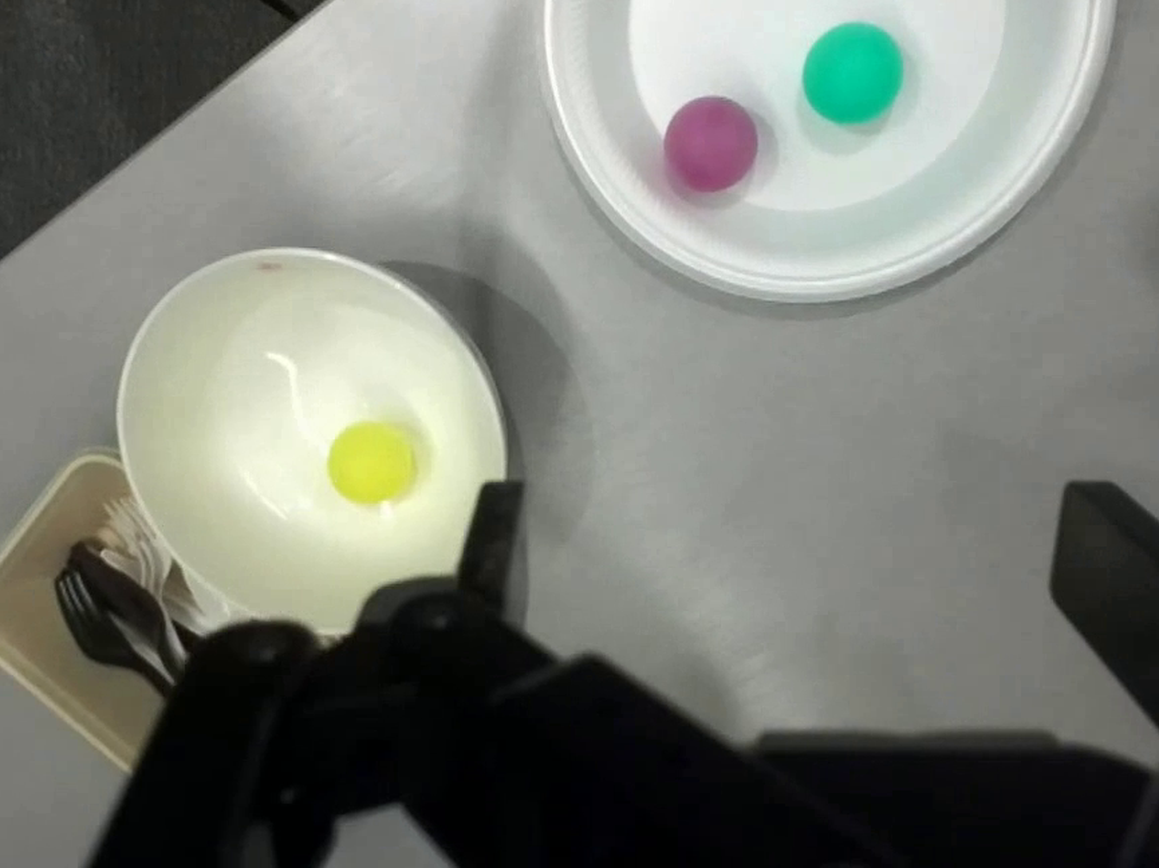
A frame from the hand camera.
Query: To drag a selection box from the center of the yellow ball at (371, 465) to the center of the green ball at (854, 74) in top-origin pixel coordinates, would the y displacement be positive or negative?
A: positive B: negative
Result: B: negative
Query: If you cropped rows off the top of the photo one at a time, which of the pink ball at (712, 145) or the yellow ball at (371, 465) would disappear first?
A: the yellow ball B: the pink ball
Result: B: the pink ball
Query: When swapping the green ball at (854, 74) and the yellow ball at (371, 465), which object travels toward the right of the frame: the yellow ball at (371, 465) or the green ball at (854, 74)?
A: the green ball B: the yellow ball
Result: B: the yellow ball
